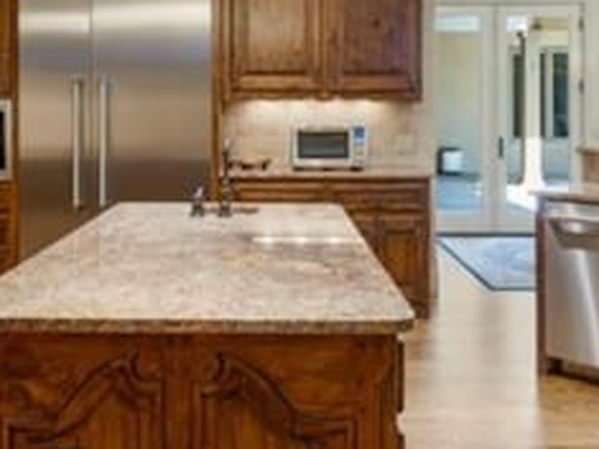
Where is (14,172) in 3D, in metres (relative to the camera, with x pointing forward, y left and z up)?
(4.92, 1.78, 0.33)

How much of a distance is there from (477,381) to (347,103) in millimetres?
2122

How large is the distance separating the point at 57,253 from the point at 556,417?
93.2 inches

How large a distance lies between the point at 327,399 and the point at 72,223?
3.46 m

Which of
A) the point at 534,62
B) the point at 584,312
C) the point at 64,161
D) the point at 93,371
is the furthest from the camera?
the point at 534,62

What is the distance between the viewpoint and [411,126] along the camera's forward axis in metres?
5.49

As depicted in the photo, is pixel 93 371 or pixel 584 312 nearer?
pixel 93 371

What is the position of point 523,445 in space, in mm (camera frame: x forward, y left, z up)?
(3433, -888, -856)

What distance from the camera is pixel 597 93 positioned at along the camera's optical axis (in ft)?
26.3

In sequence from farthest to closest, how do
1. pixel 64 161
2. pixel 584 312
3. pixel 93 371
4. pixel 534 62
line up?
pixel 534 62 > pixel 64 161 > pixel 584 312 > pixel 93 371

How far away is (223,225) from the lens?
3008 mm

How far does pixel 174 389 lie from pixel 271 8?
144 inches

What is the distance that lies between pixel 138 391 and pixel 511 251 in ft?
19.7

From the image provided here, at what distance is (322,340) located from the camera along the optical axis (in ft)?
6.08

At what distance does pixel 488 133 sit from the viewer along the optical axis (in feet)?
26.7

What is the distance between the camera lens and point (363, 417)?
1.88m

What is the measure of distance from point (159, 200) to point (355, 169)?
4.21ft

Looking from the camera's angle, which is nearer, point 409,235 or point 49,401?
point 49,401

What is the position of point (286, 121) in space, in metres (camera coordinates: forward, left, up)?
(5.46, 0.09, 0.72)

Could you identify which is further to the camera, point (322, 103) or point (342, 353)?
point (322, 103)

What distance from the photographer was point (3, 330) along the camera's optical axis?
5.82 ft

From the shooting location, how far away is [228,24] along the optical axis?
16.5 feet

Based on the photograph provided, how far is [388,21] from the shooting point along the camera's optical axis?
513 cm
